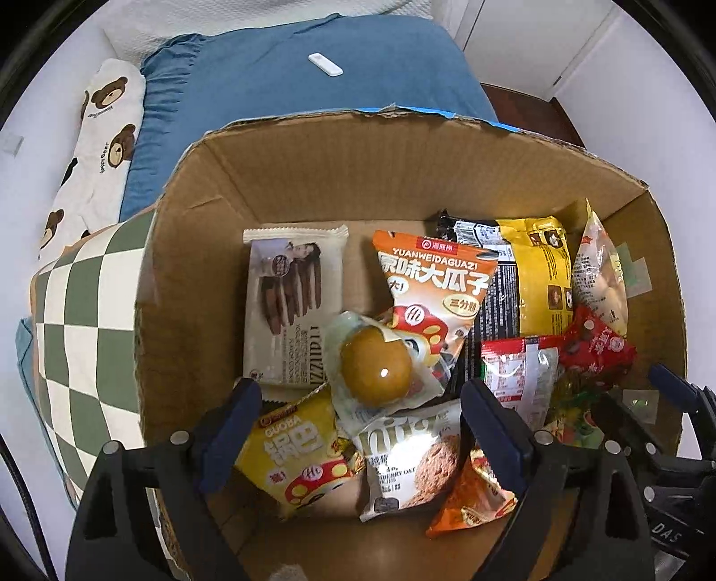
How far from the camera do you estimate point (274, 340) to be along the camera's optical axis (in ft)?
0.52

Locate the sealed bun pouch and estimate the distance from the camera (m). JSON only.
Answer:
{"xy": [374, 371], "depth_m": 0.140}

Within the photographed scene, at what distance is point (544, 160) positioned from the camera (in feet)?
0.41

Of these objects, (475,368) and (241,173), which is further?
(475,368)

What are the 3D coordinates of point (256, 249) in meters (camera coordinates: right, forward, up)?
(-0.068, 0.170, 0.034)

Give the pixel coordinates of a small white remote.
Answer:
(326, 64)

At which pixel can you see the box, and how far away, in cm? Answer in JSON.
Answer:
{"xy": [188, 250], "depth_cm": 12.2}

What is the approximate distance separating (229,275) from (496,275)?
17.4 cm

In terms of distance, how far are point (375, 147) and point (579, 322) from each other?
0.18 meters

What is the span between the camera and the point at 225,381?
14.7cm

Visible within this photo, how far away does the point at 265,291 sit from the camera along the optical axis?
0.540ft

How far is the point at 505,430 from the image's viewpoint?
0.242 feet

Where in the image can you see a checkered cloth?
(85,313)

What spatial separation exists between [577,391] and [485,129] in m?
0.19

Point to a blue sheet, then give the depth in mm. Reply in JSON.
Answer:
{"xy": [313, 90], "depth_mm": 618}

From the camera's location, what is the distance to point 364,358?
0.461 ft

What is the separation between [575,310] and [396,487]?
0.588 ft

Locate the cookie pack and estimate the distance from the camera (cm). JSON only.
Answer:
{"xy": [291, 309], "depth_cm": 16.4}

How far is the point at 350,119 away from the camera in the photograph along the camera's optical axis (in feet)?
0.36

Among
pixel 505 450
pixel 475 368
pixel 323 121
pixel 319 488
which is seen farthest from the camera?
pixel 475 368

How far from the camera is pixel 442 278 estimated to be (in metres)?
0.16

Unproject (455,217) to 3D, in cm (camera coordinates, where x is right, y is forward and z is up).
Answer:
(7.2, 19.3, 6.3)
